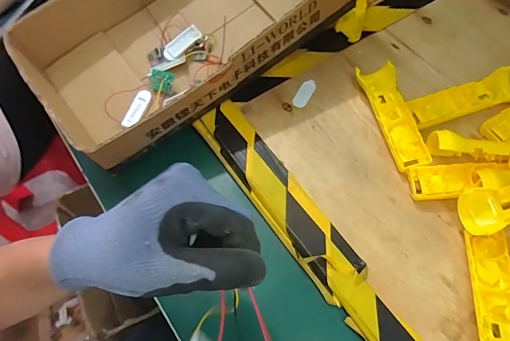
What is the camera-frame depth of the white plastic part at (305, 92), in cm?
51.2
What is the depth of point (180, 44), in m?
0.506
